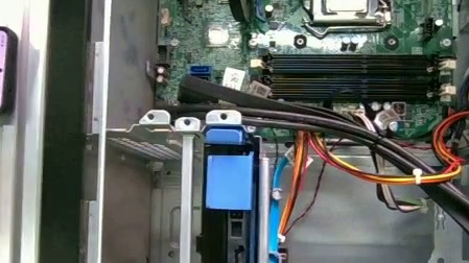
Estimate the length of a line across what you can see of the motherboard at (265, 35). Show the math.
True size ≈ 24.4 cm
Opposite edges: (159, 35), (451, 35)
Apparent size = 451 - 159 = 292 px
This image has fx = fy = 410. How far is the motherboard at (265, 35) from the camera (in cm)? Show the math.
Depth = focal length · true size / apparent size = 410 · 24.4 / 292 = 34.3 cm
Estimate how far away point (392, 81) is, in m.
0.333
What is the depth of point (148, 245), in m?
0.348
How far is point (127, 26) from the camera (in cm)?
29.2
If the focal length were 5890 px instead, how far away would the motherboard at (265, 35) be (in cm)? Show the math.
Depth = focal length · true size / apparent size = 5890 · 24.4 / 292 = 492.2 cm
